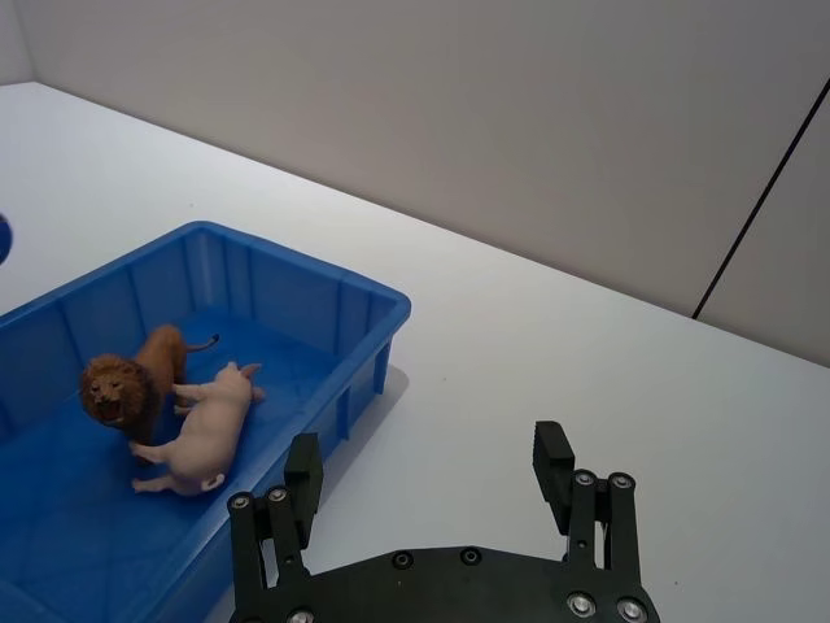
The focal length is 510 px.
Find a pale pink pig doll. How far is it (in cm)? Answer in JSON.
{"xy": [197, 457], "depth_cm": 26.8}
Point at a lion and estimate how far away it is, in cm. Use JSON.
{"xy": [125, 390], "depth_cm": 25.2}
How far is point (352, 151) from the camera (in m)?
0.583
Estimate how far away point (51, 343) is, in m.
0.289
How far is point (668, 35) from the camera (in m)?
0.402
